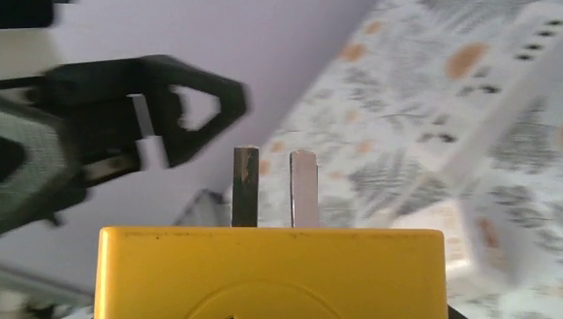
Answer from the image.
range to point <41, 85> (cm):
20
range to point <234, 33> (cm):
59
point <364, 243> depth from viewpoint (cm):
7
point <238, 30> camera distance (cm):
59
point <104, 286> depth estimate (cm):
7
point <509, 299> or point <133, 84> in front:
point <133, 84>
